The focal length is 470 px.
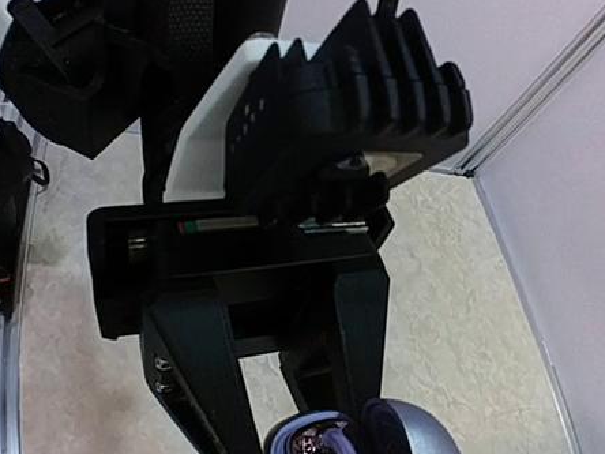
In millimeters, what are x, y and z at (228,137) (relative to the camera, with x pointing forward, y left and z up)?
(103, 17, 20)

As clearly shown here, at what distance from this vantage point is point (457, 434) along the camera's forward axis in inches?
20.41

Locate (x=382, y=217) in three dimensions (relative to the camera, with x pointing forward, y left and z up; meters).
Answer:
(0.161, -0.028, 0.003)

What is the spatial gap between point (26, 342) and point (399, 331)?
0.437m

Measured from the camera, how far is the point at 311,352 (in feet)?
0.503

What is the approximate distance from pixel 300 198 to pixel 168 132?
9.3 cm

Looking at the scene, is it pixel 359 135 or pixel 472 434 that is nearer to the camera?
pixel 359 135

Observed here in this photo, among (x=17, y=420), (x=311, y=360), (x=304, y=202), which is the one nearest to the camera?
(x=304, y=202)

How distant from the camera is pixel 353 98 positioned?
6.8 cm

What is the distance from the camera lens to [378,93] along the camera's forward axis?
0.227 ft

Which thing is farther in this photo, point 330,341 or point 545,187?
point 545,187

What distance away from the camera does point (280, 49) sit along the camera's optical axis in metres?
0.082

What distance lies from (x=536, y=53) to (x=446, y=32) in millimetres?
180

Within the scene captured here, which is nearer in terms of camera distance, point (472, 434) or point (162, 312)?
point (162, 312)

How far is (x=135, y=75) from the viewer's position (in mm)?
195

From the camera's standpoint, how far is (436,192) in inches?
29.96

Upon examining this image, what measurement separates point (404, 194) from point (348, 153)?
0.662m

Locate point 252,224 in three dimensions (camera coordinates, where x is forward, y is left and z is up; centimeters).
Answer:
(13.9, 1.5, 0.1)

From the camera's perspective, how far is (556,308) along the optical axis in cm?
67.1

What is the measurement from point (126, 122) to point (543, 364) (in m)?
0.680

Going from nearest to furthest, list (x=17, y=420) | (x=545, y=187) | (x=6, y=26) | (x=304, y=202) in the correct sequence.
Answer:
(x=304, y=202), (x=6, y=26), (x=17, y=420), (x=545, y=187)

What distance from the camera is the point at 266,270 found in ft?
0.437

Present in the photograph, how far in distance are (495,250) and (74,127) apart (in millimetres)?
696
